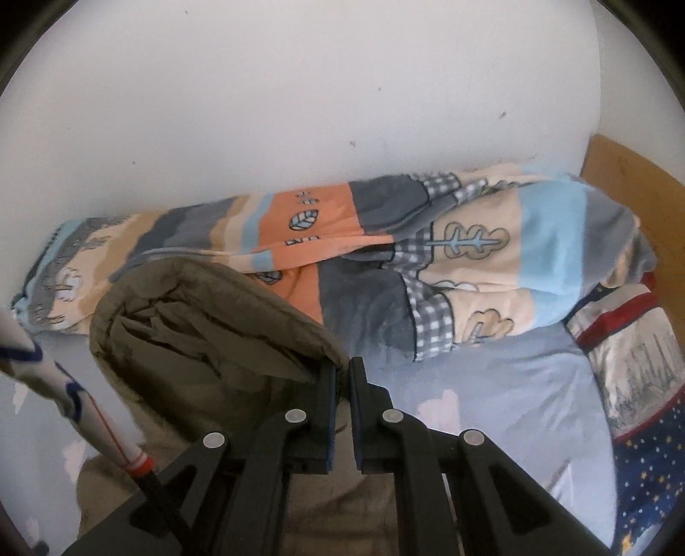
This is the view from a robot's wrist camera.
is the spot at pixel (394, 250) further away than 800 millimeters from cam no
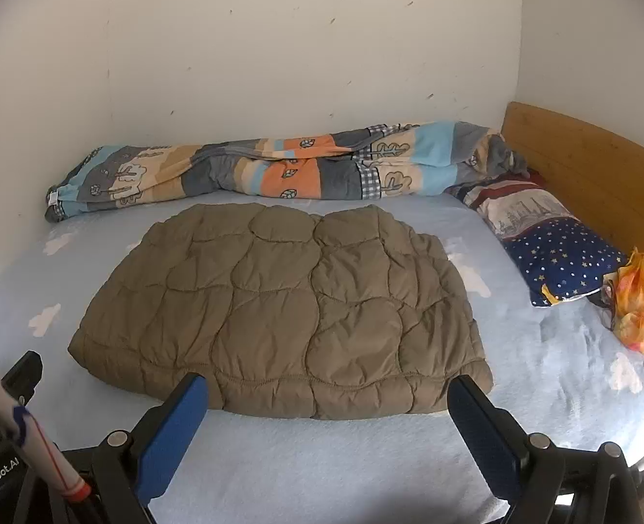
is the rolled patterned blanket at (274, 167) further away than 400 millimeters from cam yes
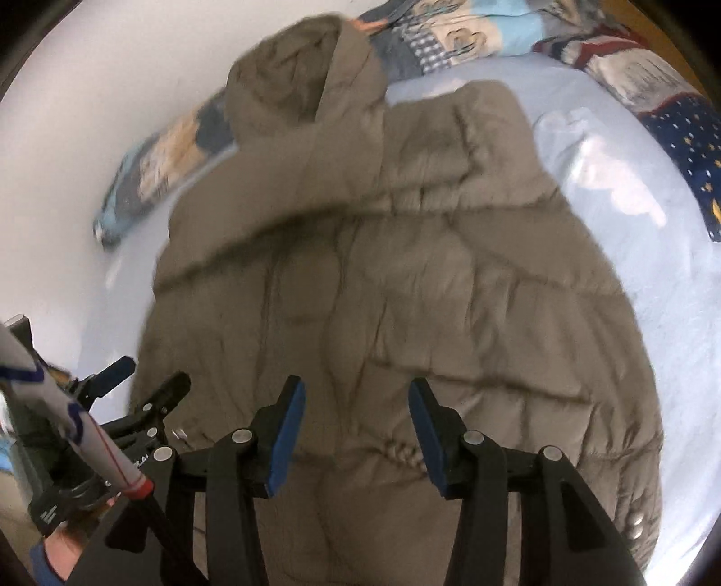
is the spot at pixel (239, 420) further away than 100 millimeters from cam yes
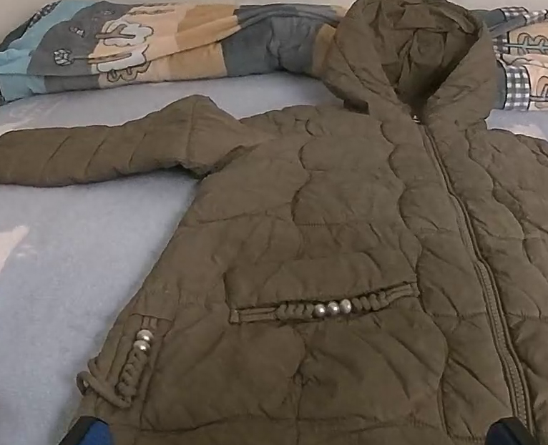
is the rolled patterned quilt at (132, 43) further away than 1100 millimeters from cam no
